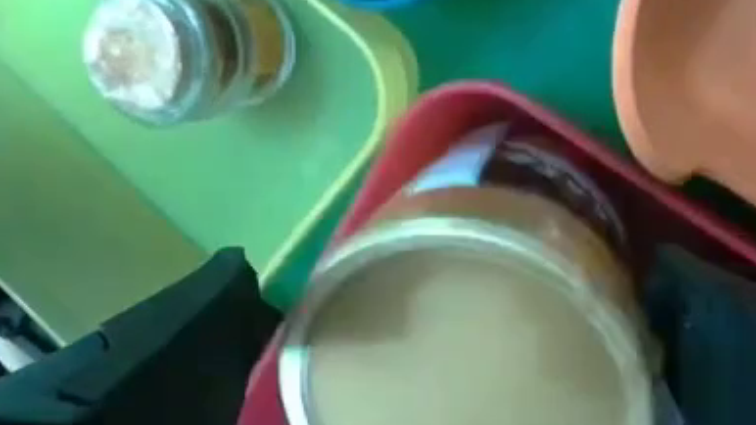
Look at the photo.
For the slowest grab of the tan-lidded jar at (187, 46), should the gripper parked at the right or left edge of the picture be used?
right
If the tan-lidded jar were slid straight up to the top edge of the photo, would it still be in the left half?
yes
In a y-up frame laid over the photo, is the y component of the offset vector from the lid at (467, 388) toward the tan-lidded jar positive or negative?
positive
